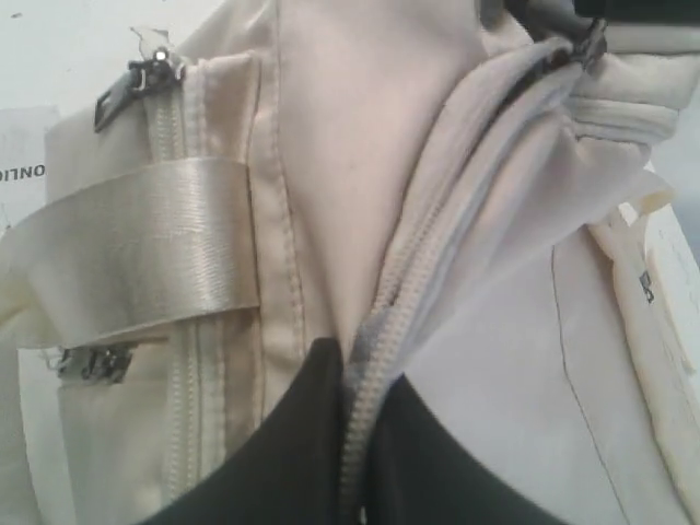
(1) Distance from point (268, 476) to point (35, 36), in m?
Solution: It's about 0.276 metres.
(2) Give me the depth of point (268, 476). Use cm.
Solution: 6.8 centimetres.
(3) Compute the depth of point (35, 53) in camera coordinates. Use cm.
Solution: Around 26.2 centimetres.
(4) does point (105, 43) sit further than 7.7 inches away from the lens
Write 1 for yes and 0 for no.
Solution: 1
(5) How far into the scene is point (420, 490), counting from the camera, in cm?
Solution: Depth: 6.6 centimetres.
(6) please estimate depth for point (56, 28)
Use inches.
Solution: It's 10.7 inches away.
